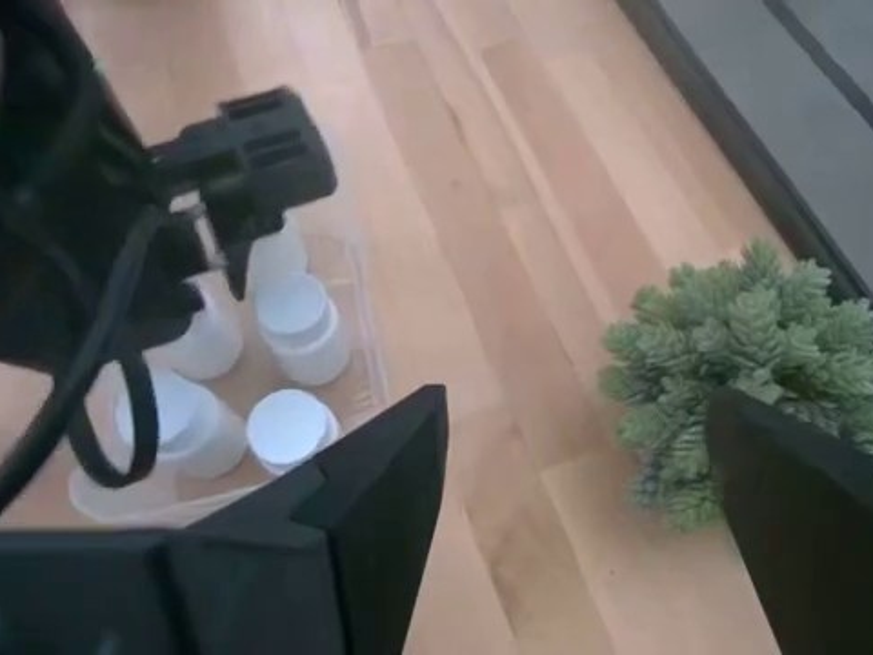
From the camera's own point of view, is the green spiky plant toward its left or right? right
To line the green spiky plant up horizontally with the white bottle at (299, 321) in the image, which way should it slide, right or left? left
